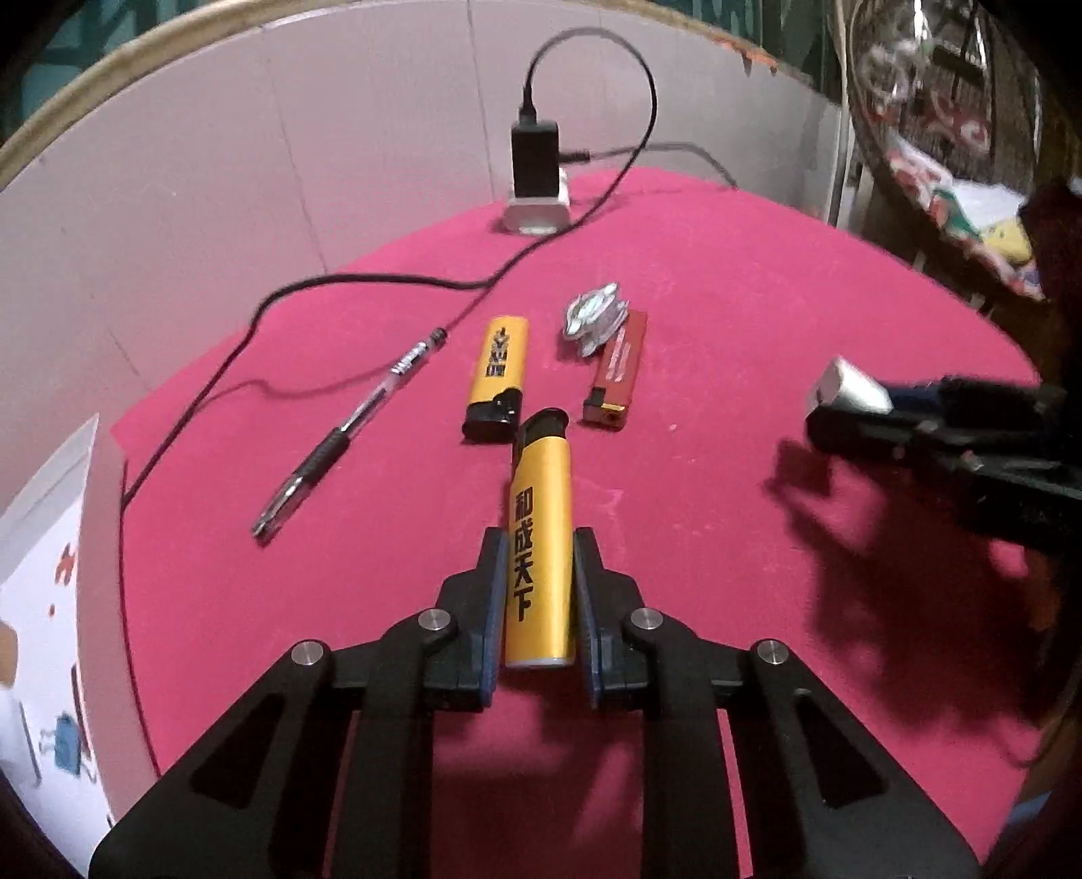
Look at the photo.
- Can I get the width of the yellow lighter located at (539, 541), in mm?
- About 19 millimetres.
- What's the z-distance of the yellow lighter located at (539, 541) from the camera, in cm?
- Close to 11.1 centimetres.
